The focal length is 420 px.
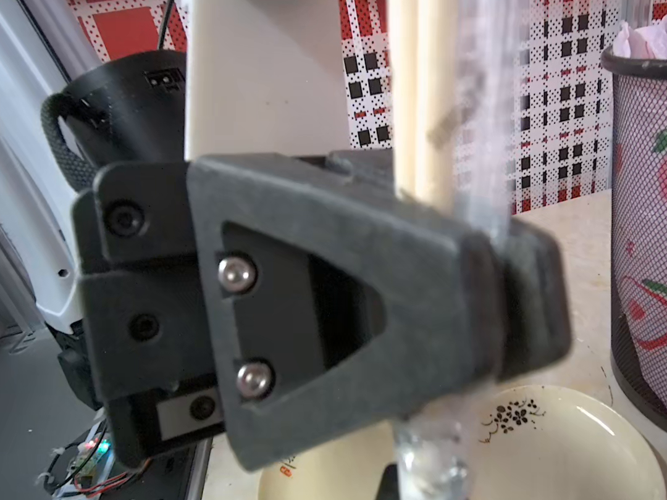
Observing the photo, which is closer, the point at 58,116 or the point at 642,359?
the point at 58,116

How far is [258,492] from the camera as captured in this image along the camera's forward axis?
13.56 inches

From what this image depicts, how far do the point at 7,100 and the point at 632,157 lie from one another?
378mm

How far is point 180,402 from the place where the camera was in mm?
117

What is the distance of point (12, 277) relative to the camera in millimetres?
699

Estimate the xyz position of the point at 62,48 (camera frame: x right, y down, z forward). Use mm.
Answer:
(-139, -99, 256)

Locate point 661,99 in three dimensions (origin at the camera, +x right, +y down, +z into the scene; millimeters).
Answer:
(198, -86, 220)

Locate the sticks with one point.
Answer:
(420, 89)

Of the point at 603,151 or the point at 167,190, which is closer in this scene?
the point at 167,190

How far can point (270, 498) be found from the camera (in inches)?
13.65

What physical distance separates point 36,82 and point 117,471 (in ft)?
1.038

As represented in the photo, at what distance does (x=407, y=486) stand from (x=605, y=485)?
310 millimetres

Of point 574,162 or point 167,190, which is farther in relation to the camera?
point 574,162

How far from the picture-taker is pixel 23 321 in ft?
2.344

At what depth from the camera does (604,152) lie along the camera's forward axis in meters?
0.732

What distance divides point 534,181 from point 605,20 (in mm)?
275

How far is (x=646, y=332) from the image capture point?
0.953 ft

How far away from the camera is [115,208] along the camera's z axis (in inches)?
4.13

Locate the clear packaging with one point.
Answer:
[491,59]
